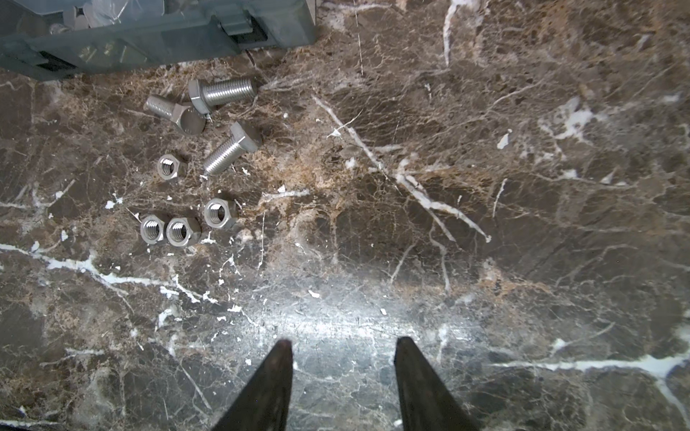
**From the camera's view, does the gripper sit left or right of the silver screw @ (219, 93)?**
Right

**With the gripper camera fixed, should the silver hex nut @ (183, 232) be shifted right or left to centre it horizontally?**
Right

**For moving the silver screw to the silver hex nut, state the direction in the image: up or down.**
Down

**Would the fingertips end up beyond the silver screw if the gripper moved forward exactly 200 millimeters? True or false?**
True

